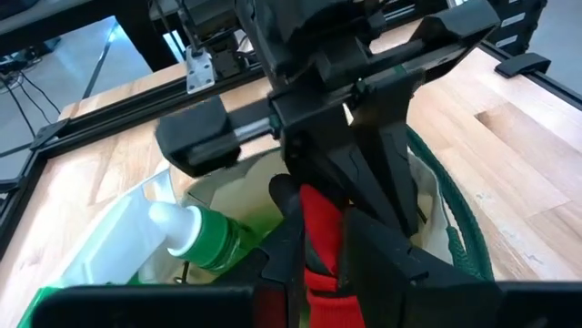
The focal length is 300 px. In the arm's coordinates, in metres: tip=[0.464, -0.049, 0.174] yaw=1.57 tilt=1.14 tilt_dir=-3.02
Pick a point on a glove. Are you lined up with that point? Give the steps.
Glove: at (332, 300)
Spot straight below the gripper: (338, 271)
Offset right in the image ≈ -0.004 m
Offset up in the image ≈ -0.011 m
Image right, in the arm's axes = (cos(yaw), sin(yaw)) = (cos(1.57), sin(1.57)) = (0.001, 1.000)
Image up, in the arm's axes = (-sin(yaw), cos(yaw)) = (-1.000, 0.001)
Move = offset right * image right + offset up * image up = -0.004 * (0.001, 1.000) + (-0.011) * (-1.000, 0.001) = (0.011, -0.004) m
Target = tip + move = (0.464, -0.049) + (0.011, -0.004) = (0.475, -0.053) m
Length of the move = sqrt(0.011^2 + (-0.004)^2) = 0.012 m
Lined up (within 0.02 m)? 0.012 < 0.02, so yes
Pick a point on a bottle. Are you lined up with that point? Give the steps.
Bottle: at (211, 240)
Spot straight below the gripper: (338, 271)
Offset right in the image ≈ -0.062 m
Offset up in the image ≈ 0.016 m
Image right, in the arm's axes = (cos(yaw), sin(yaw)) = (cos(1.57), sin(1.57)) = (0.001, 1.000)
Image up, in the arm's axes = (-sin(yaw), cos(yaw)) = (-1.000, 0.001)
Move = offset right * image right + offset up * image up = -0.062 * (0.001, 1.000) + 0.016 * (-1.000, 0.001) = (-0.016, -0.062) m
Target = tip + move = (0.464, -0.049) + (-0.016, -0.062) = (0.448, -0.111) m
Length of the move = sqrt((-0.016)^2 + (-0.062)^2) = 0.064 m
Lined up (within 0.02 m)? 0.064 >= 0.02, so no
